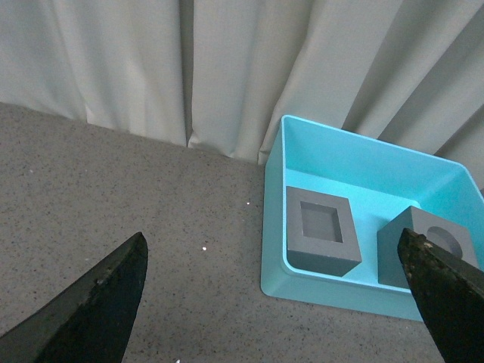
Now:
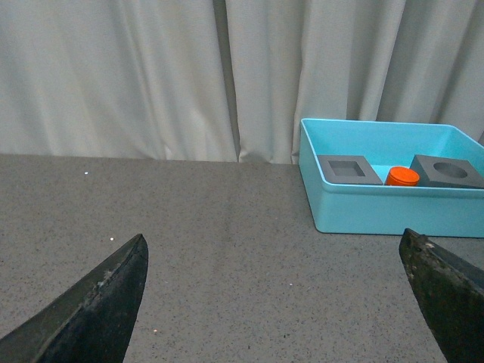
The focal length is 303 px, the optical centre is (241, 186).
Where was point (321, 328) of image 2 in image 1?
out of view
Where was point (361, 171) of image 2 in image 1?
[339, 229]
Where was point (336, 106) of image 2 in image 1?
[334, 110]
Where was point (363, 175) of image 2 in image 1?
[340, 239]
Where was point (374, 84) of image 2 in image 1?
[394, 95]
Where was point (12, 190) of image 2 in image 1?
out of view
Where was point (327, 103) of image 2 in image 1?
[323, 104]
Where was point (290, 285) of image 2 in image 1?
out of view
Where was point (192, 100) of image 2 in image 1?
[128, 51]
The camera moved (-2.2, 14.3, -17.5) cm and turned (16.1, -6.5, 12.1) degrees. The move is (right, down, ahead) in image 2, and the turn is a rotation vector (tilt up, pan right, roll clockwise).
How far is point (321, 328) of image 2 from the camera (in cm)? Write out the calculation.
Match in image 1: out of view, so can't triangulate
Depth by eye ≈ 35.5 cm
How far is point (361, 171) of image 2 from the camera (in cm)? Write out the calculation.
Match in image 1: (339, 229)
Lens distortion: small
Without the rotation = (339, 229) rotated by (-16.1, 6.5, -12.1) degrees = (405, 297)
Disparity in y = 297 − 171 = 126 px
Pixels from centre = 297 − 186 = 111 px
Depth = (focal length × move down − pixels from centre × move ahead) ÷ disparity = (303 × 14.3 − 111 × (-17.5)) ÷ 126 = (4332.9 − (-1942.5)) ÷ 126 = 6275.4 ÷ 126 = 49.8 cm
